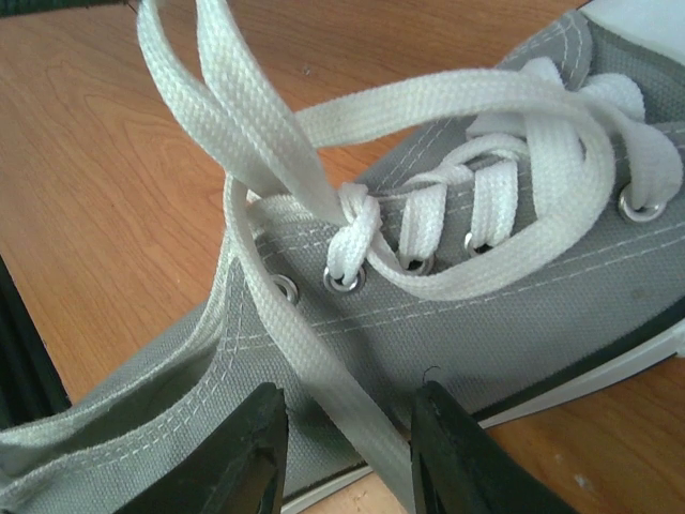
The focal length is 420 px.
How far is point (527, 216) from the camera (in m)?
0.09
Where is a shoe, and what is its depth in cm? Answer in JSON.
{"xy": [500, 262], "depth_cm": 8.6}
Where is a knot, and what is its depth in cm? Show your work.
Position in the image: (348, 248)
Edge pixels: (346, 284), (363, 185)
Span in pixels = √((363 - 346)² + (284 - 185)²) = 100 px
Real span ≈ 2.2 cm
Distance from the camera = focal length × real span / span in pixels = 420 × 2.2 / 100 = 9.2 cm
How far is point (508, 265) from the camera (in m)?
0.09
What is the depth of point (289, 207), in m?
0.09
